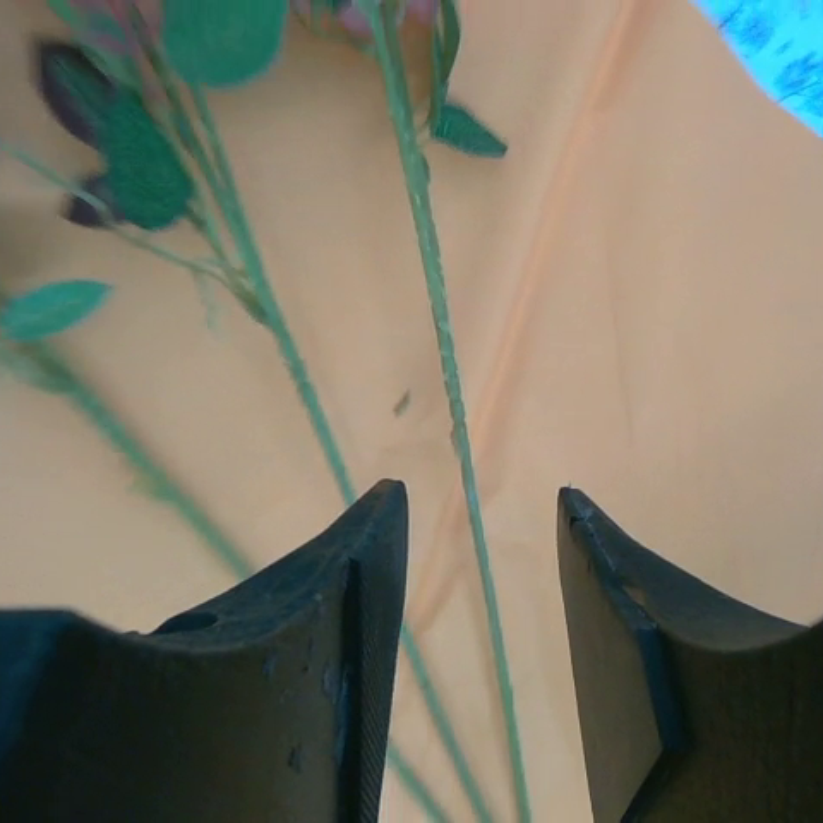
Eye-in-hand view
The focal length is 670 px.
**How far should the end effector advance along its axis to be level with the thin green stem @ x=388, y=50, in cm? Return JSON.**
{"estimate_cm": 20.9}

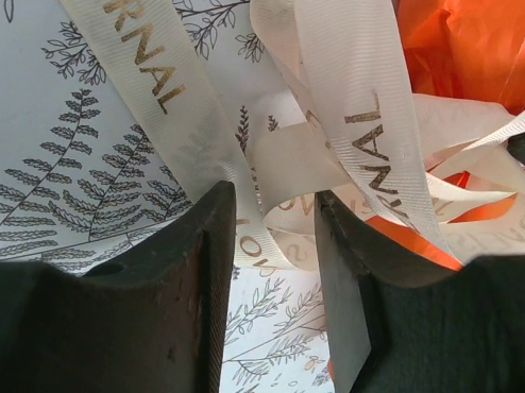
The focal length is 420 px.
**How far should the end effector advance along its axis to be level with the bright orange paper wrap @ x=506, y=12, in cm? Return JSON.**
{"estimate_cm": 3.3}

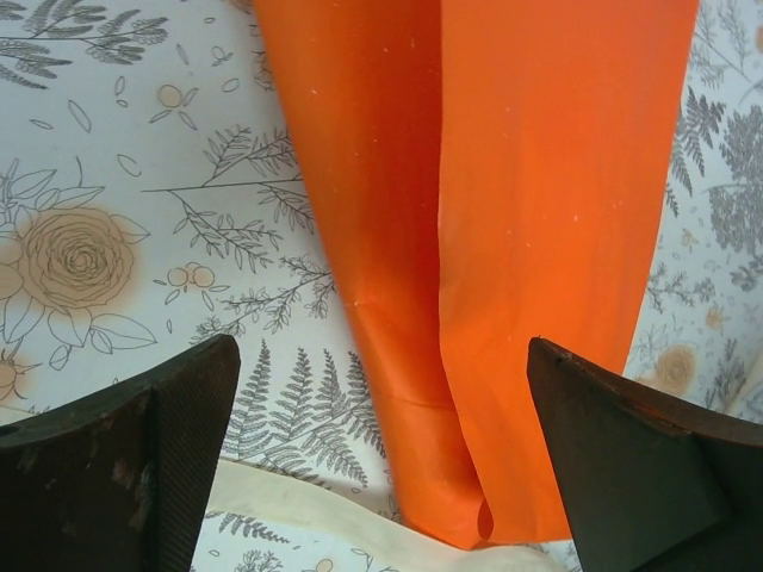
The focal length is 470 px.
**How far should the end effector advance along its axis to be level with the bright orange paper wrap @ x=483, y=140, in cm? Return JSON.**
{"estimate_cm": 7.8}

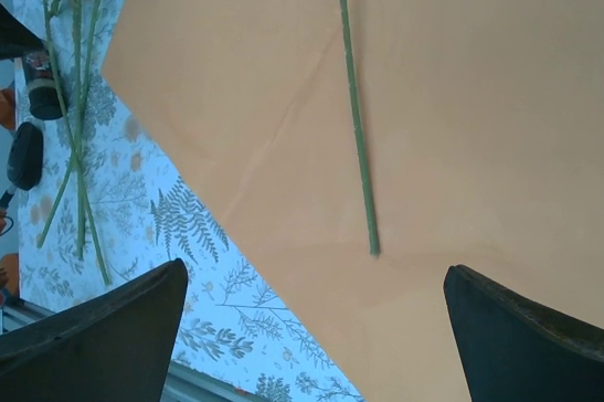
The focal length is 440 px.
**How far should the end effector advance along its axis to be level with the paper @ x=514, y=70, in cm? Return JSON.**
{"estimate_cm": 14.7}

